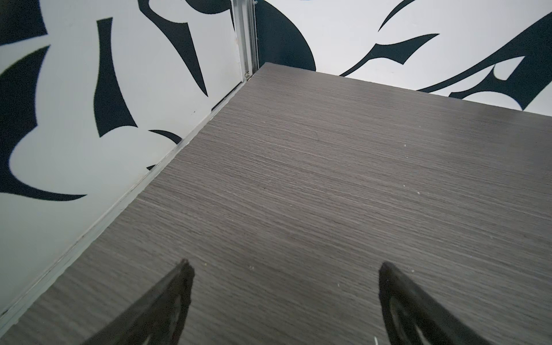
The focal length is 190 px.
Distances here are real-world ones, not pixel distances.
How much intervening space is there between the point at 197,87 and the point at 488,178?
1.436 feet

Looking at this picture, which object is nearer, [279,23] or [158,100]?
[158,100]

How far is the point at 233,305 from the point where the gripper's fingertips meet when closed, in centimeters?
8.0

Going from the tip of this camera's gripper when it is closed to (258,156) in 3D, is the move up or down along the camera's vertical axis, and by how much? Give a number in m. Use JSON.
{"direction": "up", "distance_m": 0.061}

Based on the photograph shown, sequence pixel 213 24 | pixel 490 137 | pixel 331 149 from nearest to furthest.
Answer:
pixel 331 149 → pixel 490 137 → pixel 213 24

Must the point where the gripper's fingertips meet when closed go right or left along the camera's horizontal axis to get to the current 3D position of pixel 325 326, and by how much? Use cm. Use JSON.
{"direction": "right", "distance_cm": 3.1}

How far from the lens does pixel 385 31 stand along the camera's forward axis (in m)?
0.348

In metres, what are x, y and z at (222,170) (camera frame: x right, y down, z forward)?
(-0.074, 0.006, 0.234)

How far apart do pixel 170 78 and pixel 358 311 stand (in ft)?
1.150

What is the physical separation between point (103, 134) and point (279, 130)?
216mm

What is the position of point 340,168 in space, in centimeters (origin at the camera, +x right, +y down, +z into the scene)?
(7.1, 0.4, 23.8)

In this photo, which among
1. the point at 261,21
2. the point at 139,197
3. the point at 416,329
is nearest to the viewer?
the point at 416,329

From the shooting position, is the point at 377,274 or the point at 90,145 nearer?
the point at 377,274

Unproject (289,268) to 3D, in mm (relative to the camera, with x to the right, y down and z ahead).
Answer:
(5, 82, 163)

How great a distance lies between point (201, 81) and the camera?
349mm

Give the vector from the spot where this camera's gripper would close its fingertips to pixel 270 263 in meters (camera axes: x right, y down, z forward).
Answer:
(-0.010, 0.028, 0.071)

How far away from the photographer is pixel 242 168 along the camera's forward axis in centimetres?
23.7

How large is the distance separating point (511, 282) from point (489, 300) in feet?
0.099

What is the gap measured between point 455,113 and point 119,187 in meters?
0.523

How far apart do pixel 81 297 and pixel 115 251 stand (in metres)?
0.033

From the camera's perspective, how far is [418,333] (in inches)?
2.75

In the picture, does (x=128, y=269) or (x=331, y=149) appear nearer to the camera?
(x=128, y=269)

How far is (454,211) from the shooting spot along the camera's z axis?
0.200 m

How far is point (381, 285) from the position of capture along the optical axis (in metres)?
0.093

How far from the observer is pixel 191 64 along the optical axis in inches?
12.58

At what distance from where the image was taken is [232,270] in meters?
0.162

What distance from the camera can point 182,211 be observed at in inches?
7.78
